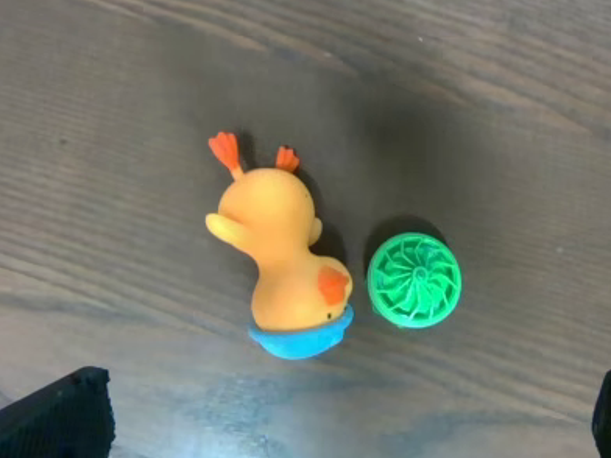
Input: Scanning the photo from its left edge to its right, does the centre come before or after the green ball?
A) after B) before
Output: B
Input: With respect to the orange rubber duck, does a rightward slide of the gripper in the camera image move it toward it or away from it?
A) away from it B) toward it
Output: A
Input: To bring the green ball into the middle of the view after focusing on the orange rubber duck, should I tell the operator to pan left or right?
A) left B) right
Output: B
